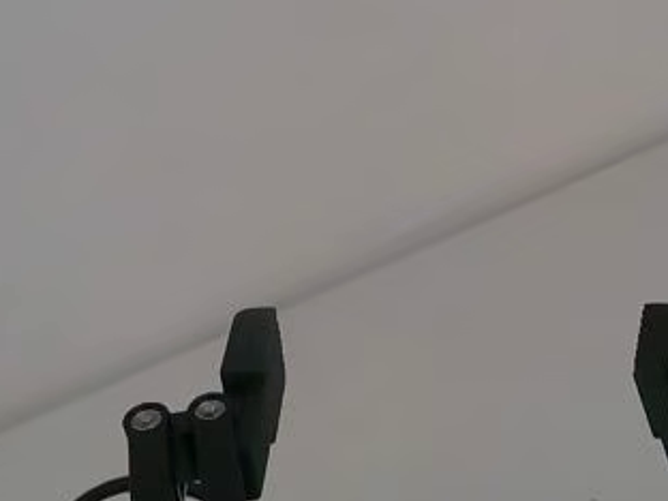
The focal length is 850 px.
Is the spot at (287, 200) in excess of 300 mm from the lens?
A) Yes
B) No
A
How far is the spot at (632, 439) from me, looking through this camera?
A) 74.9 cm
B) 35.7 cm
B
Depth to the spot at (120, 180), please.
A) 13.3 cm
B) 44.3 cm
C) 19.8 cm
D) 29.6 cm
B
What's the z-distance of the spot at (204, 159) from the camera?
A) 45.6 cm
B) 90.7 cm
A
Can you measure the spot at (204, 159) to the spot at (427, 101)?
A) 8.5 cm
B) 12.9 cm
B
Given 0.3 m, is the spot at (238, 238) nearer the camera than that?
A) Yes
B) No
B
